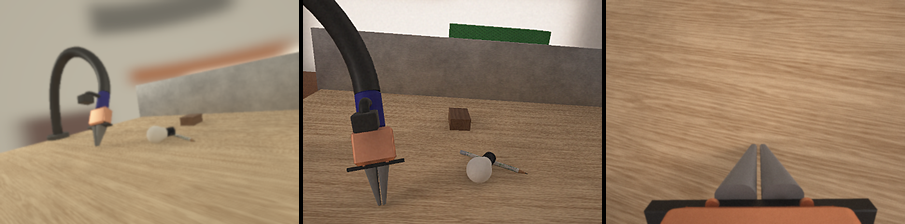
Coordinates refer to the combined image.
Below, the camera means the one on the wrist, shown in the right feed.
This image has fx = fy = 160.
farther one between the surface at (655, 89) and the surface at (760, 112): The surface at (655, 89).
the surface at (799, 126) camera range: 13 cm.
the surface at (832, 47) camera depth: 14 cm.
